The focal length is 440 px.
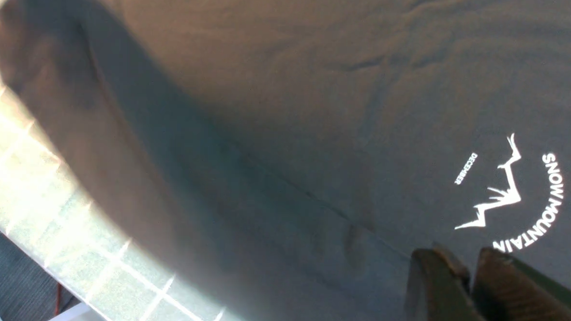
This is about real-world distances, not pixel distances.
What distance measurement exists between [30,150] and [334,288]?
0.991 ft

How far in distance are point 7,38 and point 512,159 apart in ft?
1.615

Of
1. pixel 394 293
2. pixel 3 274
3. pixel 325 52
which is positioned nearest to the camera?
pixel 394 293

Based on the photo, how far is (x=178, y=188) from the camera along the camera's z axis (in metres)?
0.382

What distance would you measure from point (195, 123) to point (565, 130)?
31.3cm

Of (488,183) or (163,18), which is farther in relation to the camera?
(163,18)

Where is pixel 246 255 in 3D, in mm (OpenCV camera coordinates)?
(-32, 78, 358)

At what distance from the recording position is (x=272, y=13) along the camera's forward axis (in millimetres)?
422

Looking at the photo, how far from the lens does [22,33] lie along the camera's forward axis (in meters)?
0.453

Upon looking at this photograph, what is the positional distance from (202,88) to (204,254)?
5.95 inches

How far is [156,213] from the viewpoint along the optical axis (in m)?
0.378

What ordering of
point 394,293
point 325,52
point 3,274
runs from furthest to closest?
1. point 3,274
2. point 325,52
3. point 394,293

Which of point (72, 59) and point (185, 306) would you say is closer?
point (185, 306)

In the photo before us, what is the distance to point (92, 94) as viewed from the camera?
0.420 metres

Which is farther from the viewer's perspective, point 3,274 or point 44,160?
point 3,274

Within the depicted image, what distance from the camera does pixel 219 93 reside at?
1.328ft

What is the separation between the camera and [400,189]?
0.357m

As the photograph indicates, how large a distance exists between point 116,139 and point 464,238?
0.310 metres

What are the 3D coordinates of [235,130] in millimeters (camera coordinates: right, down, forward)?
(-45, -26, 392)

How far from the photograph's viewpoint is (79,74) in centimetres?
42.9

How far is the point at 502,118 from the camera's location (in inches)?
14.39

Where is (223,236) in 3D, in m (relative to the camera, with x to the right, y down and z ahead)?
(-0.052, 0.063, 0.365)

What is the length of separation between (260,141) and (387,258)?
0.145 m
